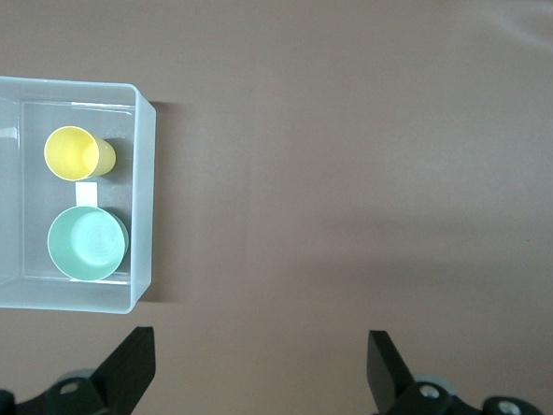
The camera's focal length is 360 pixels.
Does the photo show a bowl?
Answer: Yes
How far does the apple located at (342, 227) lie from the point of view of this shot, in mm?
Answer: Not in the image
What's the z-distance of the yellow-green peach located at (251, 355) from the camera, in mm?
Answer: Not visible
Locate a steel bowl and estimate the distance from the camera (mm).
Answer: No steel bowl in view
